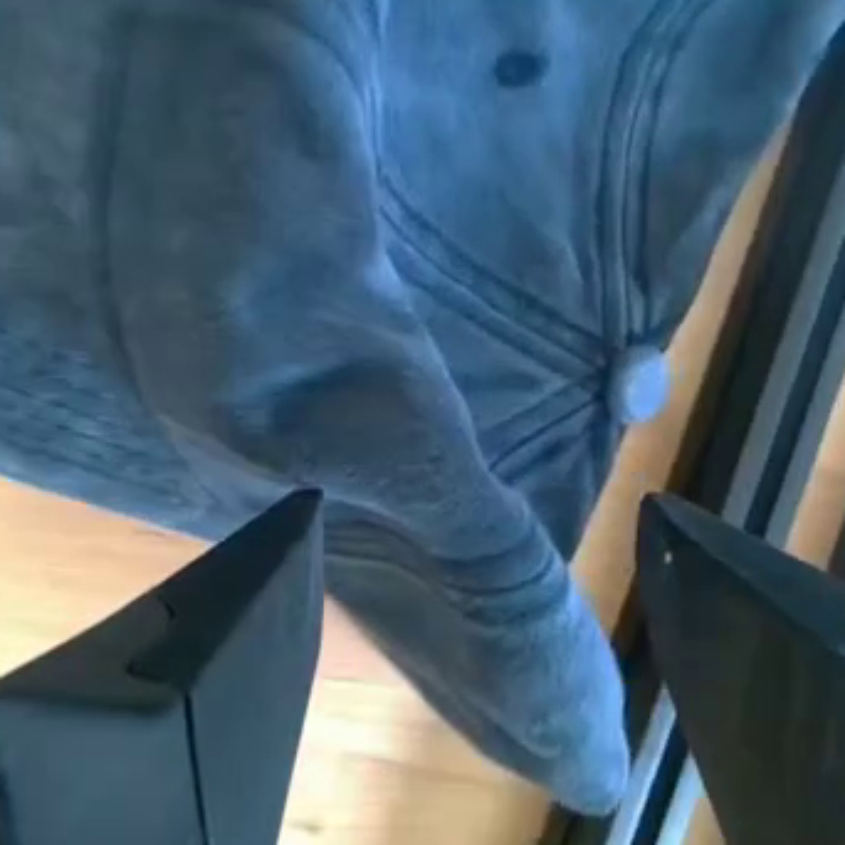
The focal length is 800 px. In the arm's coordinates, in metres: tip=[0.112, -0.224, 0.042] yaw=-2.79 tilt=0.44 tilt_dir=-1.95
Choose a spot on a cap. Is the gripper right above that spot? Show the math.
Cap: at (465, 547)
Where the gripper would land: (457, 536)
Error right in the image ≈ 0.002 m
Error up in the image ≈ -0.002 m
Image right, in the arm's axes = (cos(yaw), sin(yaw)) = (cos(-2.79), sin(-2.79)) = (-0.939, -0.344)
Image up, in the arm's axes = (-sin(yaw), cos(yaw)) = (0.344, -0.939)
Move = error right × image right + error up × image up = 0.002 × (-0.939, -0.344) + (-0.002) × (0.344, -0.939) = (-0.003, 0.001) m
New position = tip + move = (0.112, -0.224) + (-0.003, 0.001) = (0.109, -0.223) m
Distance to move = √((-0.003)² + 0.001²) = 0.003 m
Lined up (within 0.02 m)? 0.003 < 0.02, so yes
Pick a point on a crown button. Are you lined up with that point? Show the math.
Crown button: at (628, 391)
Where the gripper would land: (457, 536)
Error right in the image ≈ 0.049 m
Error up in the image ≈ 0.020 m
Image right, in the arm's axes = (cos(yaw), sin(yaw)) = (cos(-2.79), sin(-2.79)) = (-0.939, -0.344)
Image up, in the arm's axes = (-sin(yaw), cos(yaw)) = (0.344, -0.939)
Move = error right × image right + error up × image up = 0.049 × (-0.939, -0.344) + 0.020 × (0.344, -0.939) = (-0.039, -0.036) m
New position = tip + move = (0.112, -0.224) + (-0.039, -0.036) = (0.073, -0.260) m
Distance to move = √((-0.039)² + (-0.036)²) = 0.053 m
Lined up (within 0.02 m)? 0.053 ≥ 0.02, so no
